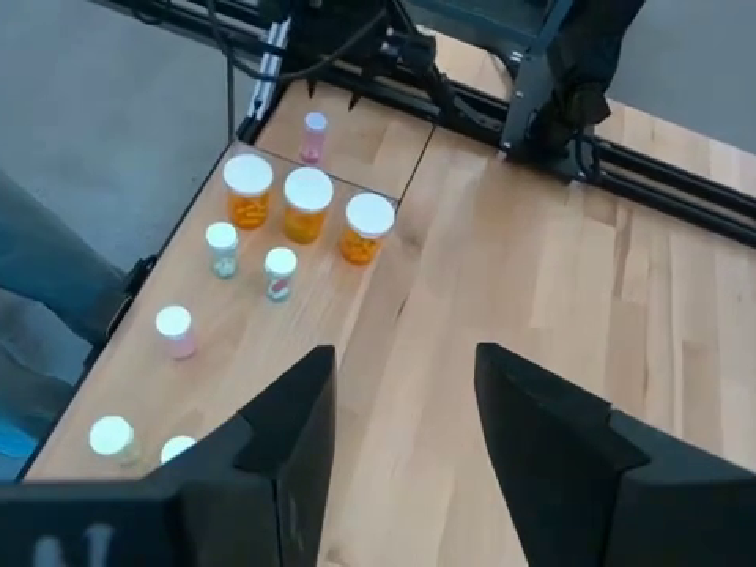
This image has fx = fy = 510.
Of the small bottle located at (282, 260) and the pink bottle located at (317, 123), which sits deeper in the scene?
The pink bottle.
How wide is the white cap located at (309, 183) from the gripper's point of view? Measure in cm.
4.4 cm.
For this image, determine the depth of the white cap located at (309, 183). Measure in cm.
47.6 cm.
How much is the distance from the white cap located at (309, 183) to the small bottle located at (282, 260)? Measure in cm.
8.3 cm.
